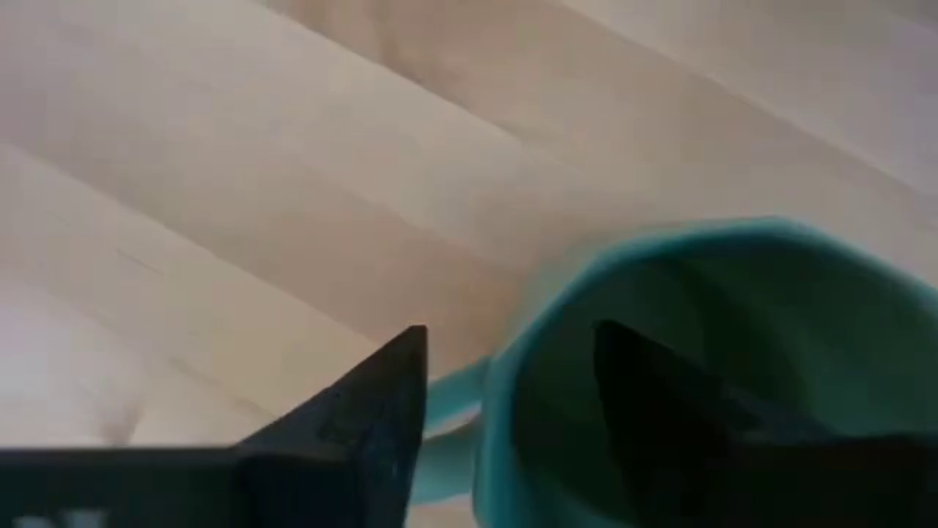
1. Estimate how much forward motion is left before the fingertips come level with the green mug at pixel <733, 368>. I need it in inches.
1.5 in.
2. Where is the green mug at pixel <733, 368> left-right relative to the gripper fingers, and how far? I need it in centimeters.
7.7 cm to the right.
